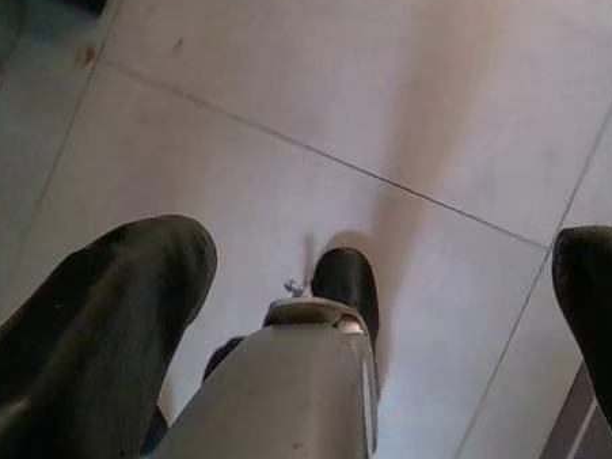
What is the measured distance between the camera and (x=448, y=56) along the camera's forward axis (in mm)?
595

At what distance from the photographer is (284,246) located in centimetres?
63.5

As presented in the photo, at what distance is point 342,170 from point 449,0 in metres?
0.22

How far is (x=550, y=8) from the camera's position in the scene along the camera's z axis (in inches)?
22.70

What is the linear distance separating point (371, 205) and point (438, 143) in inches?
4.11

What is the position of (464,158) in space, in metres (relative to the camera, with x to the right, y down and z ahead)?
(0.180, -0.080, 0.609)

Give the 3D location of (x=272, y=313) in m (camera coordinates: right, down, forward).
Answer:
(-0.017, 0.043, 0.293)

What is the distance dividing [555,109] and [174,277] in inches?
23.33

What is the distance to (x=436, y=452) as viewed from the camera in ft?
2.08

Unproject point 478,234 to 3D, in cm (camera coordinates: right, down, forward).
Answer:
(19.2, 0.5, 60.6)

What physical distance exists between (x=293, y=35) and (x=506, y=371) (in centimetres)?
44.8

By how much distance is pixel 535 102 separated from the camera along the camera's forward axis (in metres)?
0.58

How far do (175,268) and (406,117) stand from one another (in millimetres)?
553

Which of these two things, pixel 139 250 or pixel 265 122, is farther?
pixel 265 122

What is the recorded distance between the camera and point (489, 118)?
59.9 cm

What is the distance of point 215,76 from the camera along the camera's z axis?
63.4cm

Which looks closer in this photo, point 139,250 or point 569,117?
point 139,250

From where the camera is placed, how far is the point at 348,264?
0.60m

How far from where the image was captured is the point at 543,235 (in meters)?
0.60

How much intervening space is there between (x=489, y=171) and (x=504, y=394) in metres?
0.25
